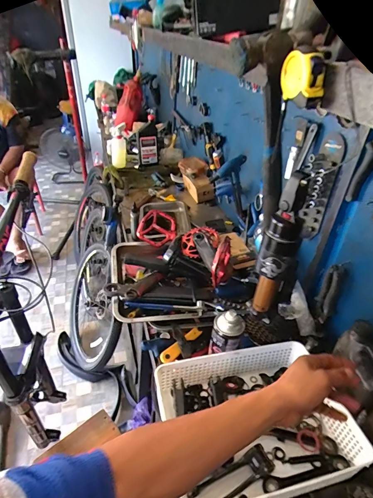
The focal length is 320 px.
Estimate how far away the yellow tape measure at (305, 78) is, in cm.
39.7
